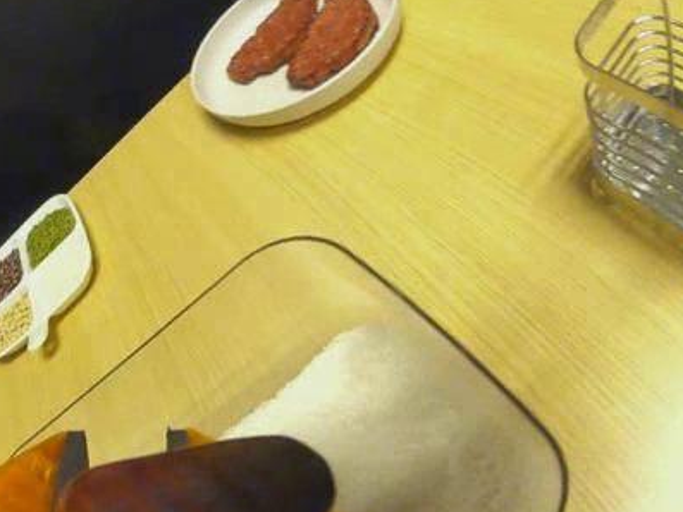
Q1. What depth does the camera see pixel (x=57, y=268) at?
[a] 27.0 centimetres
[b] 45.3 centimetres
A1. b

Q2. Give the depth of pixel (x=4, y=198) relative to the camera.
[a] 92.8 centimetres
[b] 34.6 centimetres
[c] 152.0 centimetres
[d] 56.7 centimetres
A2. d

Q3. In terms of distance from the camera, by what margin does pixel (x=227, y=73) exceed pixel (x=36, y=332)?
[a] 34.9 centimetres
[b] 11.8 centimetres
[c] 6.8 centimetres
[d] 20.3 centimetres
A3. c

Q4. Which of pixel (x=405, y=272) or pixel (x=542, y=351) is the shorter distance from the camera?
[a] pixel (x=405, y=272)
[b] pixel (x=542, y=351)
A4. b

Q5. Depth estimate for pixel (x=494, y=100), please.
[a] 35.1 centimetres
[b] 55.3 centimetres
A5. a

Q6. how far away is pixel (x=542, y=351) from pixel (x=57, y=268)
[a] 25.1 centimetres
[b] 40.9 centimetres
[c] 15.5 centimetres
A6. b

